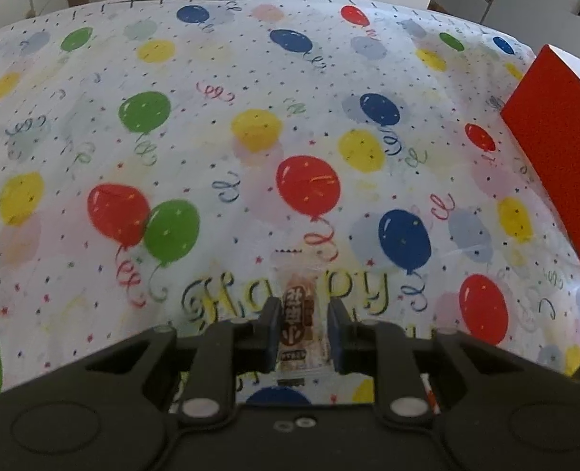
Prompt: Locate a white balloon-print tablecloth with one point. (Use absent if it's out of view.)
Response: (x=228, y=99)

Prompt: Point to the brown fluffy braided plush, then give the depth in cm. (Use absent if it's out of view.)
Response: absent

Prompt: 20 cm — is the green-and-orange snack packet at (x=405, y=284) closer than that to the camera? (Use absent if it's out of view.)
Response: absent

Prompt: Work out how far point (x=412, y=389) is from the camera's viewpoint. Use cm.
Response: Approx. 6.5 cm.

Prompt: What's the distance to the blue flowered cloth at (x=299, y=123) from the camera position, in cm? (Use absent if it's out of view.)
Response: absent

